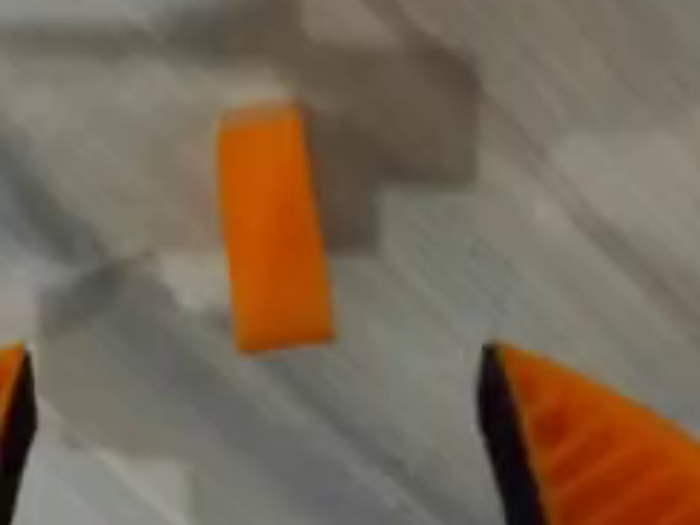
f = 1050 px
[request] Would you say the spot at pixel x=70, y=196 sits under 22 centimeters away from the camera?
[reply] No
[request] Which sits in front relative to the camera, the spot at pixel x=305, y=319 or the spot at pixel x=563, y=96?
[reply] The spot at pixel x=305, y=319
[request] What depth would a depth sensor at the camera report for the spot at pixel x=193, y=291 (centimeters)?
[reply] 29.4 centimeters
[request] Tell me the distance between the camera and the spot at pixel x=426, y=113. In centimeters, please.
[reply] 28.8 centimeters
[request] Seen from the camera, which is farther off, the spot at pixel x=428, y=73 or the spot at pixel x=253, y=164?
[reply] The spot at pixel x=428, y=73
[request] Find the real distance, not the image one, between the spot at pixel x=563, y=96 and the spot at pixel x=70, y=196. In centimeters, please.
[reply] 13.6 centimeters
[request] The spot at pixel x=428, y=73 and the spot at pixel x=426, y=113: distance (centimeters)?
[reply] 1.0 centimeters
